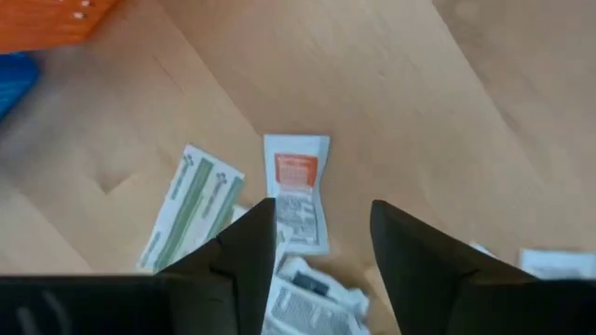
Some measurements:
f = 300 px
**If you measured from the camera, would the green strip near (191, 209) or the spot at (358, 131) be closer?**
The spot at (358, 131)

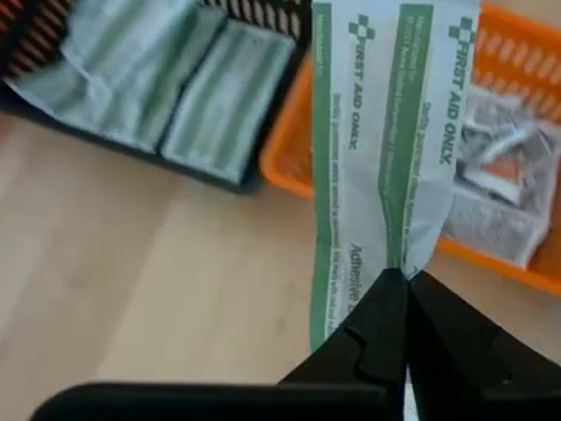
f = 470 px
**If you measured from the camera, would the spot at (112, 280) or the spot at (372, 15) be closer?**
The spot at (372, 15)

